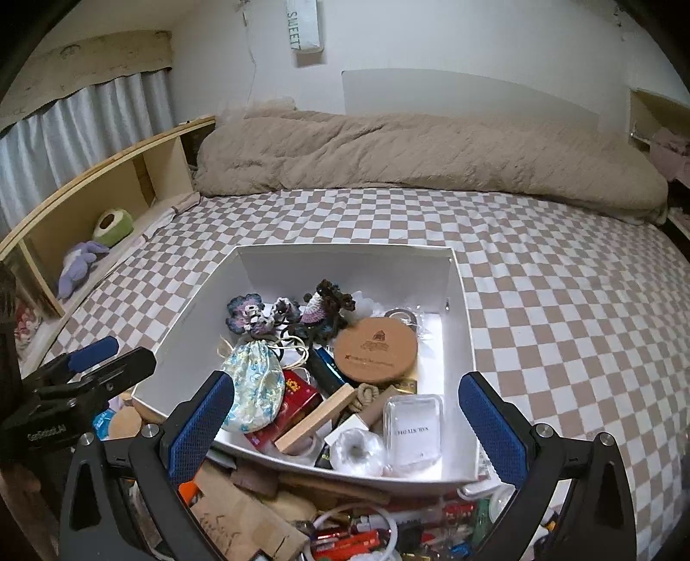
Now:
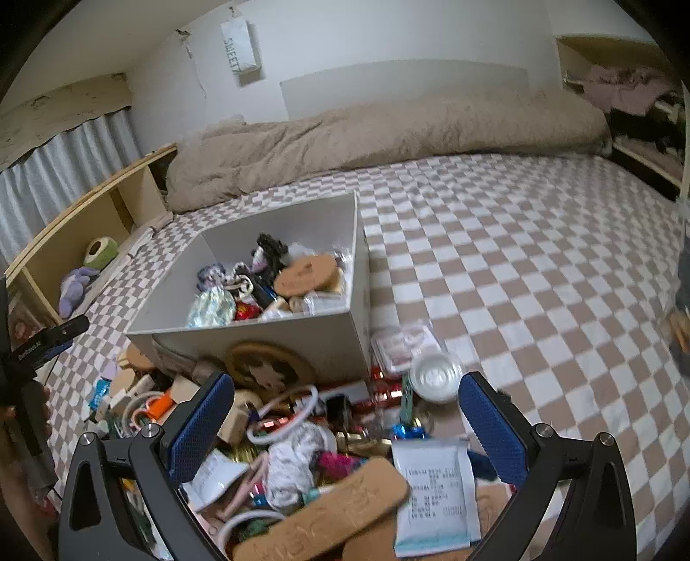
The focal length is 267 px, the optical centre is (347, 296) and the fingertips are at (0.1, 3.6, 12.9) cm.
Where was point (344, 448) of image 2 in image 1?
out of view
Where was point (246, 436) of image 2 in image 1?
[300, 554]
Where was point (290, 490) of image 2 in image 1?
out of view
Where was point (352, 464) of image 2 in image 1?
out of view
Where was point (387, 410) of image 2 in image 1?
[456, 531]
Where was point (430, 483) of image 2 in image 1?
out of view
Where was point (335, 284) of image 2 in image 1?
[413, 368]
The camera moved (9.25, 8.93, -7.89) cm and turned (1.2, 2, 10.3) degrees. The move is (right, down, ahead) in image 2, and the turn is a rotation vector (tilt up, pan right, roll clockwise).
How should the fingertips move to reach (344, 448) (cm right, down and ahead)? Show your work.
In image 1: out of view, so can't triangulate
Estimated depth ≈ 20.2 cm
Right of the camera ≈ -0.3 cm
Down from the camera ≈ 13.0 cm
Offset = (right, down, depth) - fingertips = (-0.3, 13.0, 20.2) - (0.1, 3.6, 12.9) = (-0.4, 9.4, 7.3) cm
If I closed now, would that point be between the fingertips? no
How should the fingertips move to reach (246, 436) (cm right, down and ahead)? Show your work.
In image 1: (300, 554)
Lens distortion: too large to triangulate
Estimated depth ≈ 21.6 cm
Right of the camera ≈ -9.7 cm
Down from the camera ≈ 13.3 cm
Offset = (right, down, depth) - fingertips = (-9.7, 13.3, 21.6) - (0.1, 3.6, 12.9) = (-9.8, 9.7, 8.7) cm
If I closed now, would that point be between the fingertips? no
